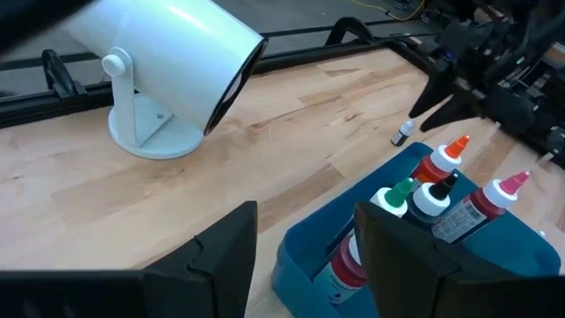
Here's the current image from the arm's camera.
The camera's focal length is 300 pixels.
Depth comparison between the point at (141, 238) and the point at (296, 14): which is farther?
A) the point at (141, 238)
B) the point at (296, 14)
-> B
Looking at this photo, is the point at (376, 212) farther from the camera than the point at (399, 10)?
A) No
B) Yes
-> A
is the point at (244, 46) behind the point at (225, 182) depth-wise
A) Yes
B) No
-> B
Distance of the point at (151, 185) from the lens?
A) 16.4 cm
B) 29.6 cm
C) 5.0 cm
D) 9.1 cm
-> B
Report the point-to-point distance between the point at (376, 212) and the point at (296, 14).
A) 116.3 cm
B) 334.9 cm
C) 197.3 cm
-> B
